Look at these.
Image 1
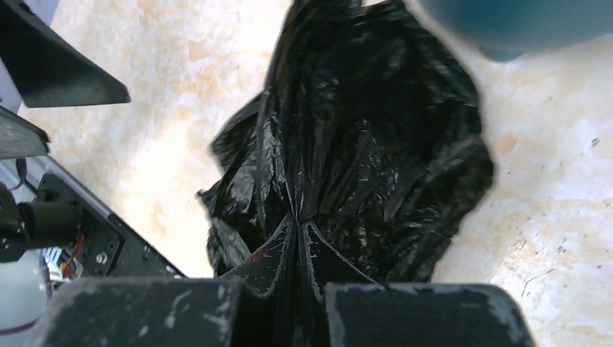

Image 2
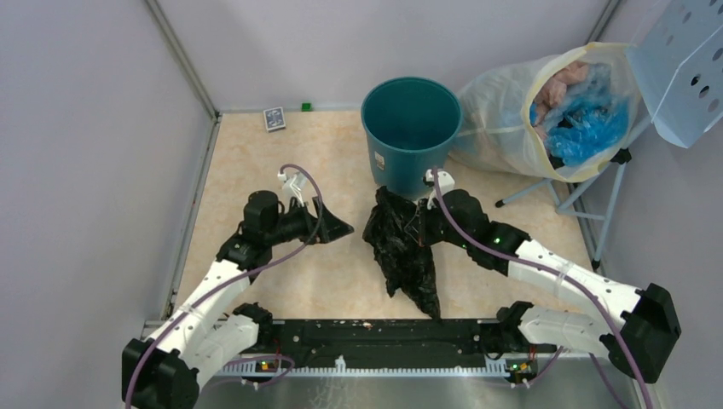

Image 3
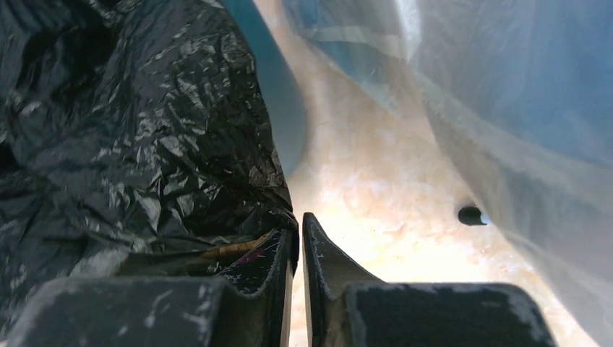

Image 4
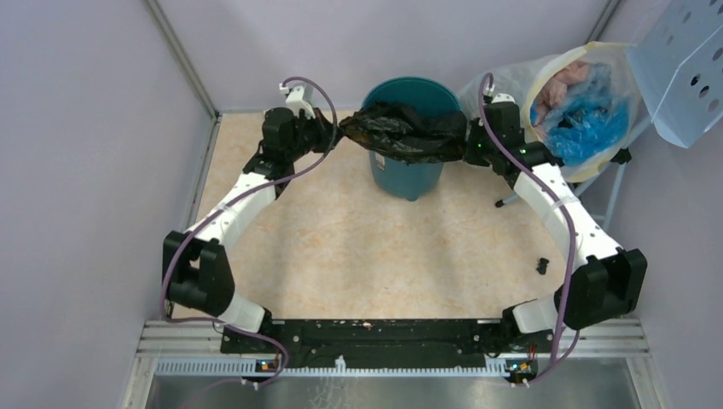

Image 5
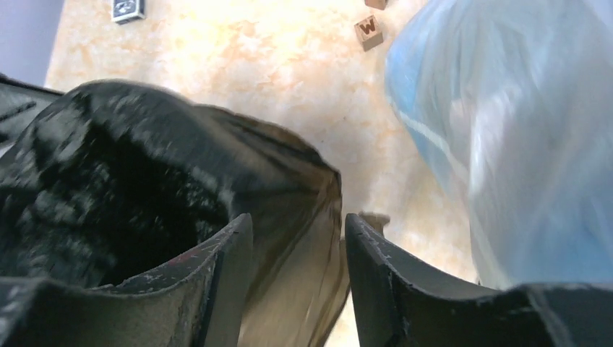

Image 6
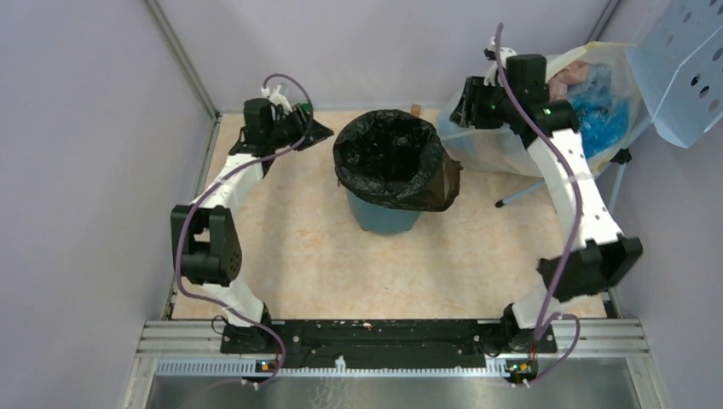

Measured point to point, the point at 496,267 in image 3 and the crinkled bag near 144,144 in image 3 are 353 mm apart.
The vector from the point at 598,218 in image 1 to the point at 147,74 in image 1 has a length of 498 mm.
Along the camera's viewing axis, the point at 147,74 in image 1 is 417 mm out.
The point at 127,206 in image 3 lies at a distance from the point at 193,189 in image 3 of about 28 mm.
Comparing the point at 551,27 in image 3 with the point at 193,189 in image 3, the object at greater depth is the point at 193,189 in image 3.
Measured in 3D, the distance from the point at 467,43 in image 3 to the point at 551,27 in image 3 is 29 mm.
